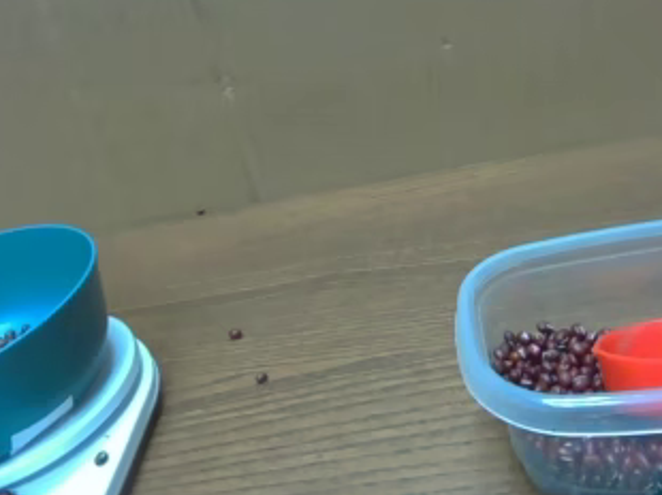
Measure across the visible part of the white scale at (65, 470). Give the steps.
Real size ≈ 5.6 cm
Edge pixels: (20, 448), (124, 488)
Size in pixels = √((124 − 20)² + (488 − 448)²) = 111 px
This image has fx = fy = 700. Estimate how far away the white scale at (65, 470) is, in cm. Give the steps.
Depth = focal length × real size / size in pixels = 700 × 5.6 / 111 = 35.3 cm
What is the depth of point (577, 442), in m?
0.260
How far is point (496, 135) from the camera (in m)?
0.602
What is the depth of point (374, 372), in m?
0.397
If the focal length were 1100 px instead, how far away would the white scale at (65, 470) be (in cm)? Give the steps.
Depth = focal length × real size / size in pixels = 1100 × 5.6 / 111 = 55.5 cm
